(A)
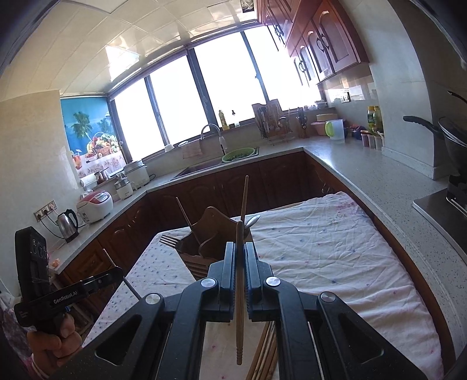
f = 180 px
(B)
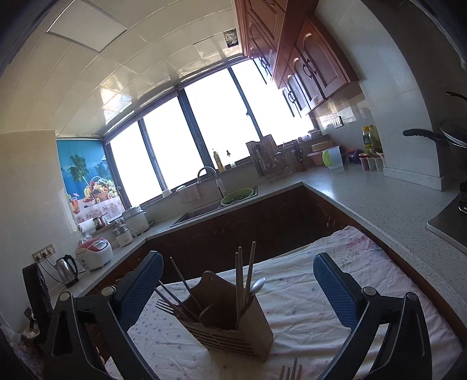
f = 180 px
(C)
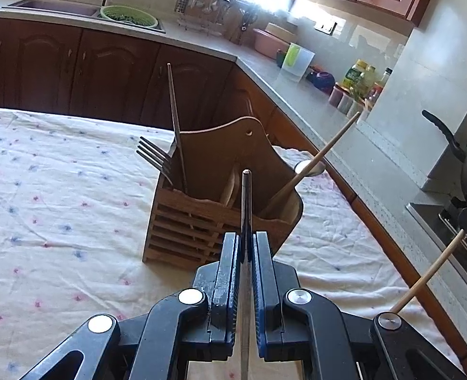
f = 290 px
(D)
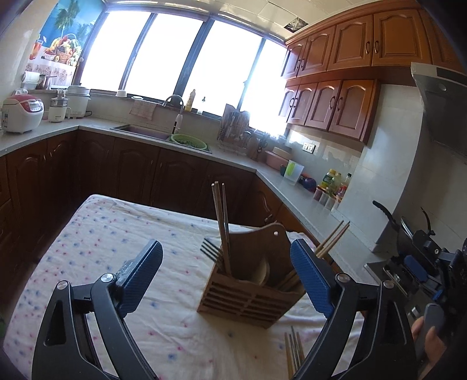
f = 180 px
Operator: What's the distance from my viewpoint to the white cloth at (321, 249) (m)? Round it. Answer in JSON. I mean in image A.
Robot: {"result_m": 0.4}
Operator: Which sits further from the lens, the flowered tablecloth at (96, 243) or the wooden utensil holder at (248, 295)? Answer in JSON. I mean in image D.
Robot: {"result": "flowered tablecloth"}
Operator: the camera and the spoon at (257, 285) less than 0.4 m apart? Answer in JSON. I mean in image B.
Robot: {"result": true}
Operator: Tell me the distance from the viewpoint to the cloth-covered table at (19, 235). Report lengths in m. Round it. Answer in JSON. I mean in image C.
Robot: {"result_m": 0.3}
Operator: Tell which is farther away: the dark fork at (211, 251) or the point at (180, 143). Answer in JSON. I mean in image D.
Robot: {"result": "point at (180, 143)"}
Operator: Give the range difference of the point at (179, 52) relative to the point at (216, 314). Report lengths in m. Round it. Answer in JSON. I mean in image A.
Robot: {"result_m": 1.5}
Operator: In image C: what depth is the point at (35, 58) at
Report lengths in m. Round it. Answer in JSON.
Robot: {"result_m": 1.0}
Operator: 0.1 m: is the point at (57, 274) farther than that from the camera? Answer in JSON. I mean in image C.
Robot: {"result": true}
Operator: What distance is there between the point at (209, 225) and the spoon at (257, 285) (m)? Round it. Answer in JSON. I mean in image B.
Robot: {"result_m": 1.2}
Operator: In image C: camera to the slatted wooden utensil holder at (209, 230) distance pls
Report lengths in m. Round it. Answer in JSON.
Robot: {"result_m": 0.3}
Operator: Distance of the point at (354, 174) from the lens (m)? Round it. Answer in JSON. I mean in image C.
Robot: {"result_m": 0.6}
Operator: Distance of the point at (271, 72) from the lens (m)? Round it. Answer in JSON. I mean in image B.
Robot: {"result_m": 1.2}
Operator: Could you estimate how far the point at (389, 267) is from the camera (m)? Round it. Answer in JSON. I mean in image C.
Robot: {"result_m": 0.5}
